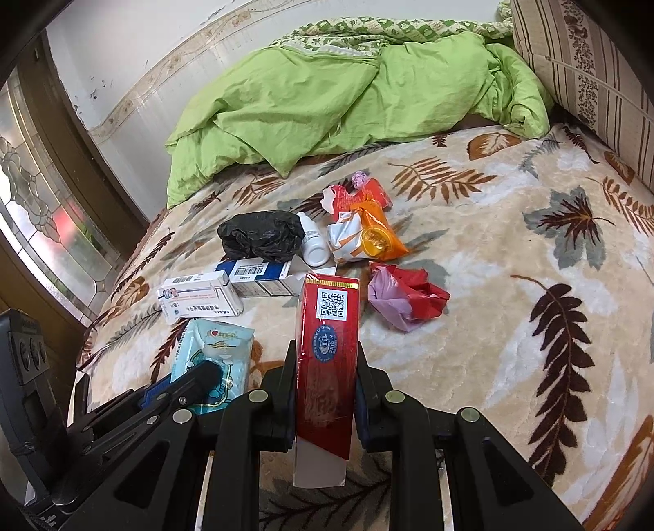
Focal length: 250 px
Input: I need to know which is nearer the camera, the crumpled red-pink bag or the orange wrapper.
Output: crumpled red-pink bag
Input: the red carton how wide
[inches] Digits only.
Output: 0.9
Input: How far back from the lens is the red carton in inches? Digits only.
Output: 3.7
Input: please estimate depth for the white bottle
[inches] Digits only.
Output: 10.4
